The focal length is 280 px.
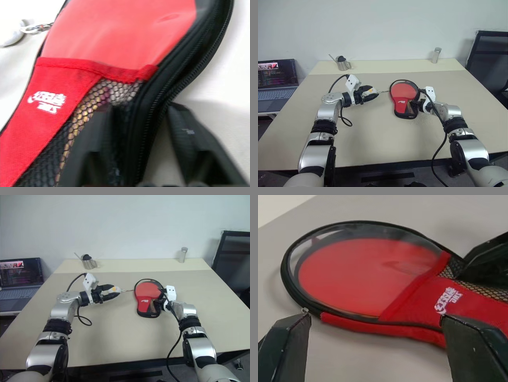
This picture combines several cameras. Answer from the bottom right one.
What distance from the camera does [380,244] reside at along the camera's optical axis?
0.337 metres

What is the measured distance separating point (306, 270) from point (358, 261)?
0.058 meters

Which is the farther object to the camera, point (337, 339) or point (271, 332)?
point (337, 339)

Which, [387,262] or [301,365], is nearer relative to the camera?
[301,365]

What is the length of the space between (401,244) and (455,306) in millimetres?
122

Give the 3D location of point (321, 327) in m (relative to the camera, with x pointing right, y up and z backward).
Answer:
(-0.056, -0.036, -0.247)

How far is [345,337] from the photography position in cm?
23.9

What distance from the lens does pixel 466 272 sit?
27.9cm

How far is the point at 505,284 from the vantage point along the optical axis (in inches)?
10.60

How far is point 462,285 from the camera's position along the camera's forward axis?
10.42 inches

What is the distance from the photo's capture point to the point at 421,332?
0.757 feet

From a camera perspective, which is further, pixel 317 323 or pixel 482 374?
pixel 317 323

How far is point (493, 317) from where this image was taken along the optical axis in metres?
0.234

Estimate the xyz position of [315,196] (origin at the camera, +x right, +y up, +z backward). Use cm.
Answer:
(-13.0, 17.5, -52.7)

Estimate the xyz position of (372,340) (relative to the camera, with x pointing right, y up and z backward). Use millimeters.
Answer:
(-9, -45, -239)

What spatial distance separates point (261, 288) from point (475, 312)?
21.7cm

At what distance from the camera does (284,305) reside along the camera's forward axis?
10.63 inches

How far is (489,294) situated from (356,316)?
0.389ft

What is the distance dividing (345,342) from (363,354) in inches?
0.81

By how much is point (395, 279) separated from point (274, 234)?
0.723ft

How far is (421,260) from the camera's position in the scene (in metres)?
0.311
